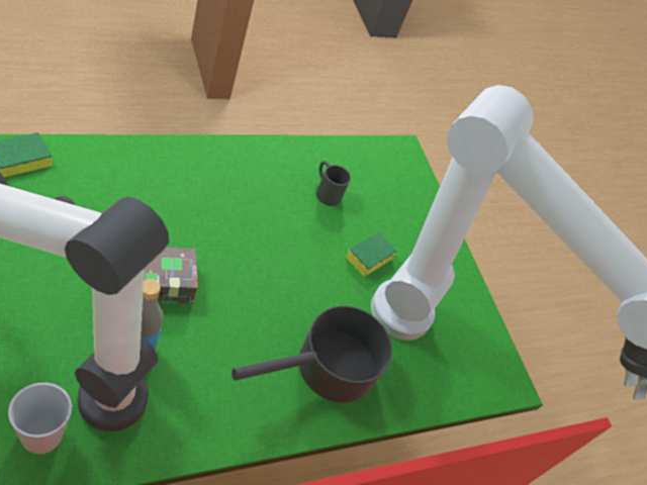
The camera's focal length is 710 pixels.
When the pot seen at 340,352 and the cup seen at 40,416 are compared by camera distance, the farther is the pot.
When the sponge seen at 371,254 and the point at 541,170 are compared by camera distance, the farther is the sponge seen at 371,254.
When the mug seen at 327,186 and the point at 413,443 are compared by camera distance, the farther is the point at 413,443.
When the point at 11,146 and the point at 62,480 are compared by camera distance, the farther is the point at 11,146.
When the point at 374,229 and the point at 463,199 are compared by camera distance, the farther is the point at 374,229.
